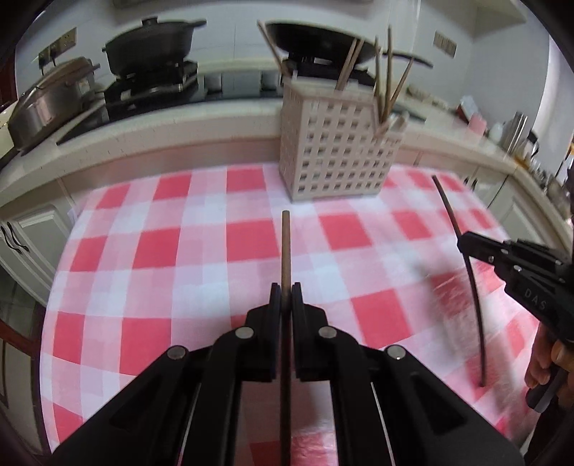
How far into the scene is the spot at (212, 204), counting from the camera in inches? Just the number. Answer: 10.9
How far into the scene is the spot at (196, 359), counting from the camera in inches? Just the number. Answer: 2.7
Quick one: how much further out is the white basket at (337, 154) than the spot at (361, 380) in inches? Just the number. Answer: 7.5
Depth of the checked tablecloth at (161, 251) from the viewer in inches? Just the number. Answer: 8.7
From where this photo was taken, how far away is the spot at (157, 281) in inches? Just the number. Answer: 7.7
Which is farther out, the spot at (278, 108) or the spot at (455, 290)? Answer: spot at (278, 108)
Estimate the distance between the camera and the spot at (360, 301). In inches, please. Just the number. Answer: 8.0
